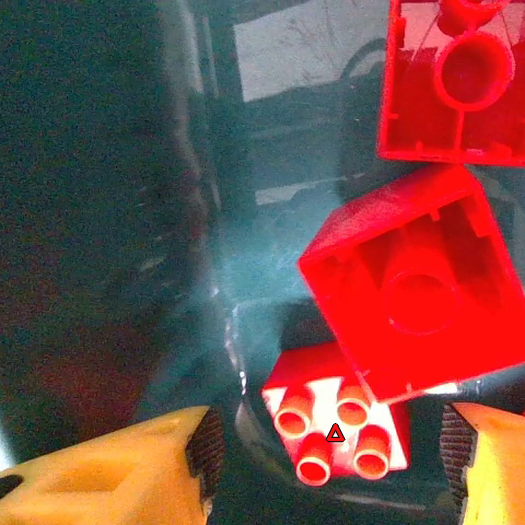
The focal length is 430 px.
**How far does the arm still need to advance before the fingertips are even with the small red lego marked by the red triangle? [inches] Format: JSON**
{"estimate_in": 0.5}

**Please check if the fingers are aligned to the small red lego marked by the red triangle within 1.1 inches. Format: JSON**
{"estimate": true}

